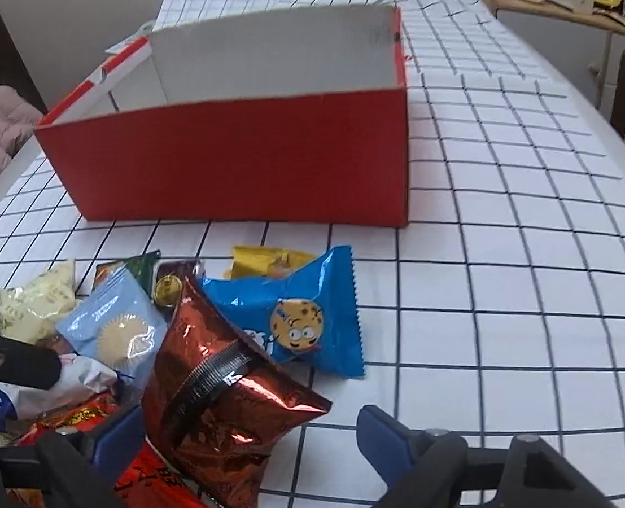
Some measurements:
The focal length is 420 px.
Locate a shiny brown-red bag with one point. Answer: column 227, row 408
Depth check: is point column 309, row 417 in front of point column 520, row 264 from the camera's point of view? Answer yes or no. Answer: yes
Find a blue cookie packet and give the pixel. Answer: column 294, row 317
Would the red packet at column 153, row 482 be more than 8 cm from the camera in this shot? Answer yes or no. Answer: yes
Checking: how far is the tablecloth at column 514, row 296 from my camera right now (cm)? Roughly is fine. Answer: 25
